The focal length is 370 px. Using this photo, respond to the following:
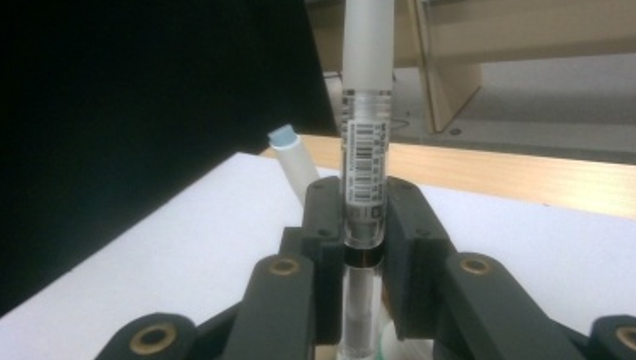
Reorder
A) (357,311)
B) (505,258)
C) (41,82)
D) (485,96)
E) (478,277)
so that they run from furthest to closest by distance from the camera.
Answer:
(485,96) → (41,82) → (505,258) → (357,311) → (478,277)

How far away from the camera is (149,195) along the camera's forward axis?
0.941m

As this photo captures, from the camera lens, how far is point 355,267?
8.7 cm

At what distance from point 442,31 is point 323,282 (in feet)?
5.346

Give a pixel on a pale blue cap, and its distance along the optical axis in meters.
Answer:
(283, 137), 0.152 meters

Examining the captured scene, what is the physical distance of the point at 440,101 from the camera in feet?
5.561

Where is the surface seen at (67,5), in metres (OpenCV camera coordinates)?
(-0.514, -0.358, 0.771)

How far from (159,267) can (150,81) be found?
69.2cm

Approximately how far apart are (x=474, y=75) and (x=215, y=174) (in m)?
1.836

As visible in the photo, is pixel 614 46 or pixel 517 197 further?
pixel 614 46

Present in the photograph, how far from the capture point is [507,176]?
1.147 ft

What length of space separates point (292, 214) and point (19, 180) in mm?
687

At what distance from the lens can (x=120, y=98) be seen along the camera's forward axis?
866 mm

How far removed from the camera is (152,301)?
321 millimetres

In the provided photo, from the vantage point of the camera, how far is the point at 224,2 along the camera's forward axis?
3.457ft

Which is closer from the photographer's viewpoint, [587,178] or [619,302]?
[619,302]

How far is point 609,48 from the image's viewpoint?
125.7 centimetres

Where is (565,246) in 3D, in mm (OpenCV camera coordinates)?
(166, 44, 242)

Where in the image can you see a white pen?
(364,149)
